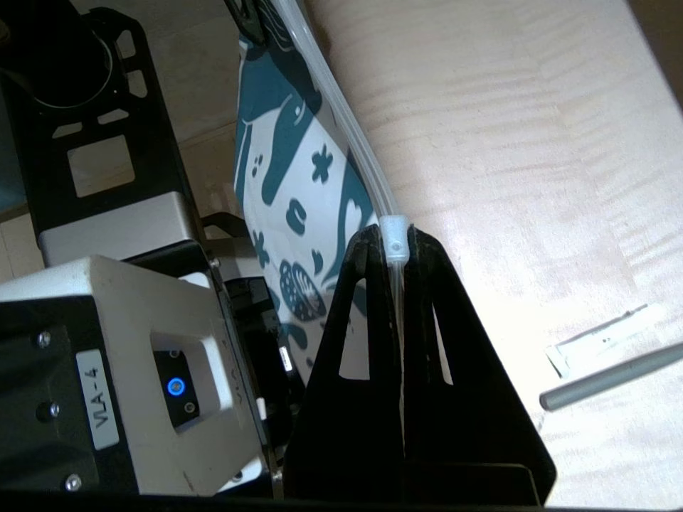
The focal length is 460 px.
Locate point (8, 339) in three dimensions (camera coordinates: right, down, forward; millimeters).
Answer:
(-136, 34, 190)

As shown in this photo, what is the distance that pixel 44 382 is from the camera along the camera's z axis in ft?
0.617

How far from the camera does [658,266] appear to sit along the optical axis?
28.6 centimetres

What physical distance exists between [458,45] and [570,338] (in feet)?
0.698

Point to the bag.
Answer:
(296, 193)

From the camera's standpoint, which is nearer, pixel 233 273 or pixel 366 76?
pixel 366 76

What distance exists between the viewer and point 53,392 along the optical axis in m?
0.187

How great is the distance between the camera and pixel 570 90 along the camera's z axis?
31.1 centimetres

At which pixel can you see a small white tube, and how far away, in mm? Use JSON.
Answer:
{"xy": [601, 342], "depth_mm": 273}

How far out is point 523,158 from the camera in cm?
30.4

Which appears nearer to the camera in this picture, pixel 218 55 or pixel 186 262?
pixel 186 262

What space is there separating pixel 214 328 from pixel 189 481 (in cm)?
17.2

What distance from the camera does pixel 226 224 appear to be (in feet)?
2.872

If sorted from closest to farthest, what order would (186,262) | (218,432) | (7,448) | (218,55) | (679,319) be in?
(7,448)
(679,319)
(218,432)
(186,262)
(218,55)

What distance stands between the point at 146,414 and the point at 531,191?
0.260m

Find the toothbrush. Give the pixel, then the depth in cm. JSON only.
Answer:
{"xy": [652, 358], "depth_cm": 27.2}

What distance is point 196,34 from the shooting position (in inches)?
48.35

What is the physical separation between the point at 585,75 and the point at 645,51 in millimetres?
47

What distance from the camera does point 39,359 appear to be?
7.51 inches

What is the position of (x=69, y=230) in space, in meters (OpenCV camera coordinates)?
(-0.262, -0.024, 0.448)
